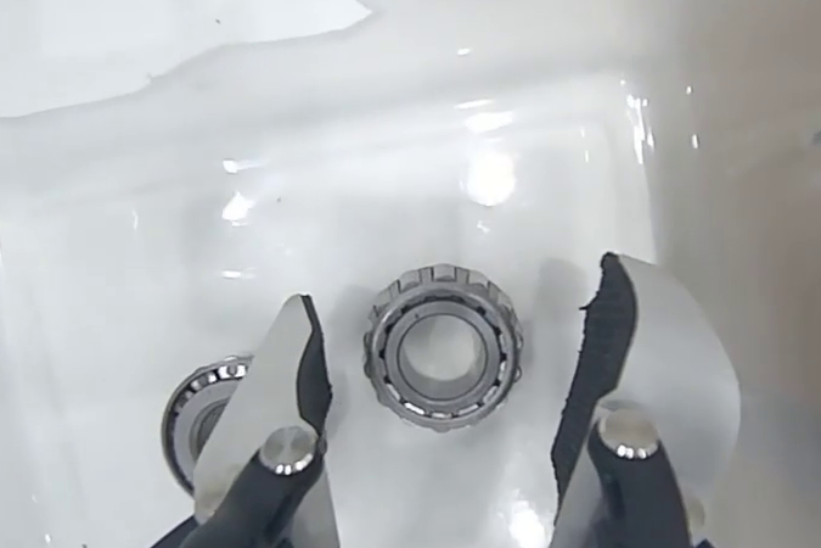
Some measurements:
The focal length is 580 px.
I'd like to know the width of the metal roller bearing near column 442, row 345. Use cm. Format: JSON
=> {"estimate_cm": 3.5}
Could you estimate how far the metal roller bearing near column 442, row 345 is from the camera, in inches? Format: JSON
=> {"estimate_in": 5.4}
